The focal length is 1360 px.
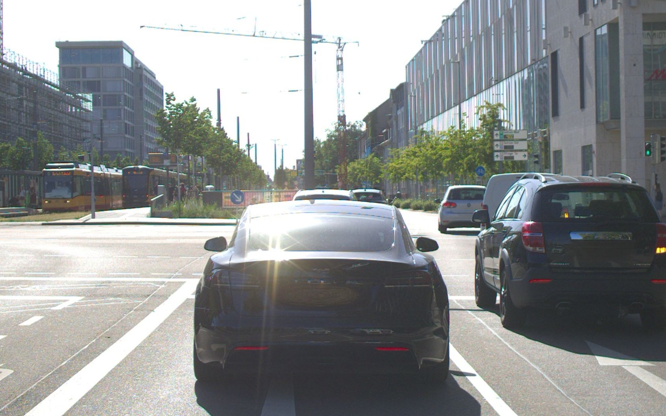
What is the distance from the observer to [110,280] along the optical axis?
70.2 feet

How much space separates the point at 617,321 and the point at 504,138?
190 feet

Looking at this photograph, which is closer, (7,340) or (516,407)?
(516,407)

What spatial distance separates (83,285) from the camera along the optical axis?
2051cm

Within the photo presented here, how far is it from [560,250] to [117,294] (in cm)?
750

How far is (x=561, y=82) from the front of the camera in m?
77.1

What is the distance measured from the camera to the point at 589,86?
2756 inches

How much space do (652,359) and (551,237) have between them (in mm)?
2114

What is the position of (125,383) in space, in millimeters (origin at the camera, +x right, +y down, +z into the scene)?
(-1637, 1374, 10705)

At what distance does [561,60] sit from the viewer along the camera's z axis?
253ft

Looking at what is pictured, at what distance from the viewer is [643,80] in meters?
60.0

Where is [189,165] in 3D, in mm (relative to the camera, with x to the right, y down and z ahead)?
(-7045, -2078, 66666)

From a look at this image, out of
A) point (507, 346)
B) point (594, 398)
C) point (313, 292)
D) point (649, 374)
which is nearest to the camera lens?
point (313, 292)

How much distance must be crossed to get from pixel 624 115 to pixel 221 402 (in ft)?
183

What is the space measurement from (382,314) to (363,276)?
13.0 inches

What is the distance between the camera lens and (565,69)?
7656cm

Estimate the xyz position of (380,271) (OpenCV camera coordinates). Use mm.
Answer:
(336, 444, 9500)

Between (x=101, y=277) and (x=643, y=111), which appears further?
(x=643, y=111)

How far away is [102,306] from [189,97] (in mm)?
50209

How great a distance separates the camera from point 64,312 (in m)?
16.4

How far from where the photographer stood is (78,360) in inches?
480

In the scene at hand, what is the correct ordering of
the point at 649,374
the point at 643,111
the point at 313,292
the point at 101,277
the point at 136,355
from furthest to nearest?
the point at 643,111 > the point at 101,277 > the point at 136,355 > the point at 649,374 > the point at 313,292

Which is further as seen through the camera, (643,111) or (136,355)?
(643,111)
